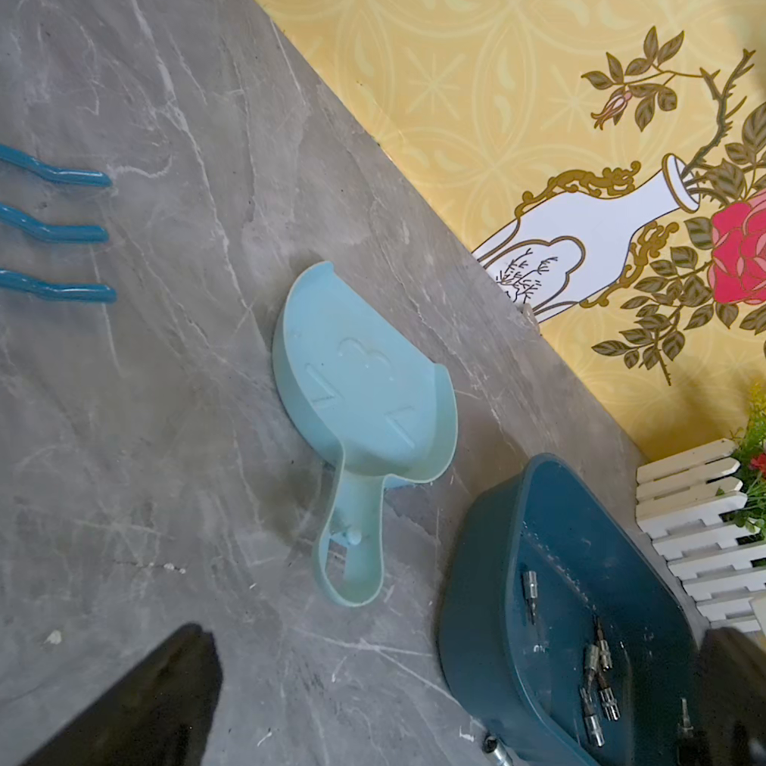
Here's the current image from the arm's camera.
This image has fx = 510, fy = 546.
Determine if the end effector, advanced 40 cm along its pointing direction, would still be short of the dark teal storage box at (x=539, y=524). Write 1 for yes and 0 for no. -> 0
The light blue dustpan at (x=367, y=397) is on the left or the right of the end effector? Reply in plain English. -> Left, no doubt.
The light blue dustpan at (x=367, y=397) — how far ahead of the fingertips along the approach axis? Reply in plain English. -> It's 23.2 cm.
How far must the arm move sideways so the gripper is aligned with the dark teal storage box at (x=539, y=524)? Reply in plain English. -> That's 7.2 cm to the right.
